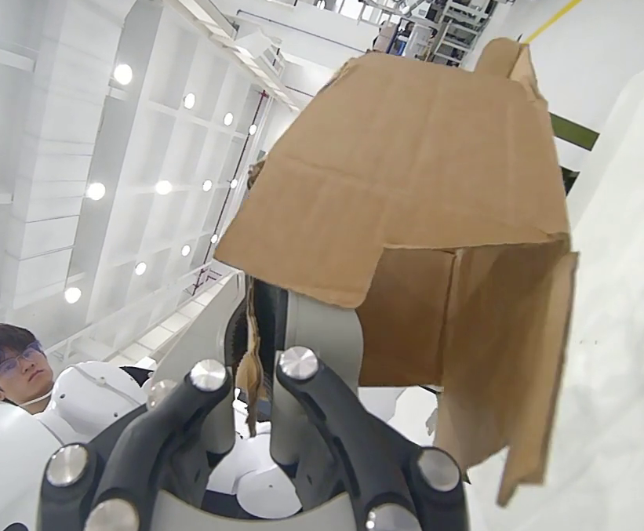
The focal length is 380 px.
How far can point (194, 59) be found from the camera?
527.8cm

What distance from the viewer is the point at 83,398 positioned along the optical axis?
44.2 cm

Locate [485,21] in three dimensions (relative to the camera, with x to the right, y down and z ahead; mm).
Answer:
(2254, -3369, 5376)

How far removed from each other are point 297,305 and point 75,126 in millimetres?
4683

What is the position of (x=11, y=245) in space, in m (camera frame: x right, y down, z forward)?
(-3.376, -0.230, 3.608)

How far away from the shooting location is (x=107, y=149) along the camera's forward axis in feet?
14.404

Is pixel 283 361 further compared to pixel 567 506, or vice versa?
pixel 567 506

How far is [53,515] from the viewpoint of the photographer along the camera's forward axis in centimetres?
5.4

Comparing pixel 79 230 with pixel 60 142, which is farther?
pixel 79 230

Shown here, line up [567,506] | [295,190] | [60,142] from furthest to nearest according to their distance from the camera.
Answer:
[60,142] → [567,506] → [295,190]

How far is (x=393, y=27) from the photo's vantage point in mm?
5828

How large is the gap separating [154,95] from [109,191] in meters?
1.474

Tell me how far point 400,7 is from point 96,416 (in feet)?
22.901

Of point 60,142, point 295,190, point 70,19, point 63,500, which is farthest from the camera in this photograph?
point 60,142

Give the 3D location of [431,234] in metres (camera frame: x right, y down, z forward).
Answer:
(0.025, -0.007, 0.093)

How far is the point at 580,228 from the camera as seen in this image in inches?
21.65

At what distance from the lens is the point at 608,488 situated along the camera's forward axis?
0.340 m

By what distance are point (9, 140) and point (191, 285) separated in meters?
3.944

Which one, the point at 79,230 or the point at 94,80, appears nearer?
the point at 94,80

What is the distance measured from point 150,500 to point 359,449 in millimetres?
37

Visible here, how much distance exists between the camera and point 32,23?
9.797 ft

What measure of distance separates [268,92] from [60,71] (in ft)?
14.509

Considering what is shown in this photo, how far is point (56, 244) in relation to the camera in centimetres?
400.2
